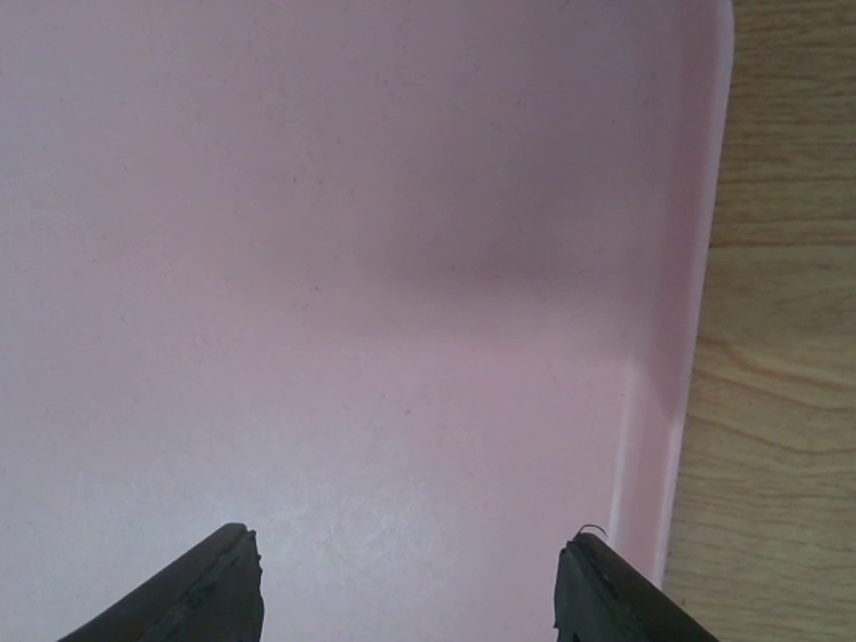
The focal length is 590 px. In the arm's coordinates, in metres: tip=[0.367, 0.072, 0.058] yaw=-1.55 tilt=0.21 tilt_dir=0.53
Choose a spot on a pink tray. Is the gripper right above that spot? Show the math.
Pink tray: at (335, 273)
Where the gripper would land: (434, 447)
Error right in the image: about -0.022 m
Error up in the image: about 0.040 m
Image right, in the arm's axes = (cos(yaw), sin(yaw)) = (cos(-1.55), sin(-1.55)) = (0.021, -1.000)
Image up, in the arm's axes = (-sin(yaw), cos(yaw)) = (1.000, 0.021)
Move = error right * image right + error up * image up = -0.022 * (0.021, -1.000) + 0.040 * (1.000, 0.021) = (0.040, 0.023) m
New position = tip + move = (0.367, 0.072) + (0.040, 0.023) = (0.407, 0.095) m
Length of the move = sqrt(0.040^2 + 0.023^2) = 0.046 m
Lined up (within 0.02 m)? 0.046 >= 0.02, so no
